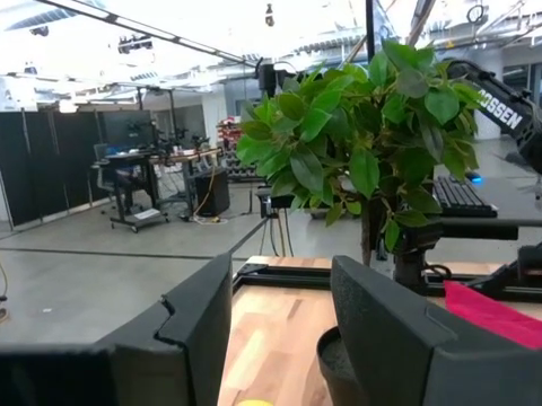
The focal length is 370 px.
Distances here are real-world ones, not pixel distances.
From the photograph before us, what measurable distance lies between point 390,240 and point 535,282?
2.033 feet

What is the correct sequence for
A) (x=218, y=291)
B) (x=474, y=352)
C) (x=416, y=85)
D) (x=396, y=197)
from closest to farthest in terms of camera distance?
1. (x=474, y=352)
2. (x=218, y=291)
3. (x=416, y=85)
4. (x=396, y=197)

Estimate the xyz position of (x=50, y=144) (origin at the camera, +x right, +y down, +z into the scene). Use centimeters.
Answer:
(-304.7, -80.2, 484.7)

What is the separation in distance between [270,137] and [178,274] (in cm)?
312.7

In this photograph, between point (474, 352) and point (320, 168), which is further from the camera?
point (320, 168)

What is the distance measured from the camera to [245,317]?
0.79 m

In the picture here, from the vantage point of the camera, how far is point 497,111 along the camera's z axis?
522 mm

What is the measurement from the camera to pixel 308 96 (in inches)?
13.21

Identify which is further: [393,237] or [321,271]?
[321,271]

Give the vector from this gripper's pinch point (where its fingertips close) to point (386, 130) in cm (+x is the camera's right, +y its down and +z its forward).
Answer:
(9.5, -8.3, 21.0)

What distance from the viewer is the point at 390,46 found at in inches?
12.26

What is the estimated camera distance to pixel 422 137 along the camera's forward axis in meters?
0.31

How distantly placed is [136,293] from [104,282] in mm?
491

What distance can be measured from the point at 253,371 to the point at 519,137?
1.734 feet

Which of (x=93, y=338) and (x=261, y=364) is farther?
(x=93, y=338)

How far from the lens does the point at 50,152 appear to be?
4857mm

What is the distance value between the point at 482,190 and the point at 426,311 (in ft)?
5.38

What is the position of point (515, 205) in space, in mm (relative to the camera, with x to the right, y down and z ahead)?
(808, 10, 1252)

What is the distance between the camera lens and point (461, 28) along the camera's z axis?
5.02 m

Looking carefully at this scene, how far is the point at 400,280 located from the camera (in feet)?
2.85

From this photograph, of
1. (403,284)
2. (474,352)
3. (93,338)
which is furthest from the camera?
(93,338)

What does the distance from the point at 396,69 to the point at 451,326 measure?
286 millimetres

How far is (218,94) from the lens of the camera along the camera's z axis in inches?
211.68

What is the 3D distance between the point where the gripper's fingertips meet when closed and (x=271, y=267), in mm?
935

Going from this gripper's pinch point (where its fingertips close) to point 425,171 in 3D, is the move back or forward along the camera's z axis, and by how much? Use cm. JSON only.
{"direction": "forward", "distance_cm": 22.0}

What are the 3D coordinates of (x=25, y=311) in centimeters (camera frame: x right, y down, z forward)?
(-196.9, 87.4, 278.1)

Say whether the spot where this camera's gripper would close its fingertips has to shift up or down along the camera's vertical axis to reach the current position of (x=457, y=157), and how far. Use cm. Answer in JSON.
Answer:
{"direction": "up", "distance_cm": 6.3}
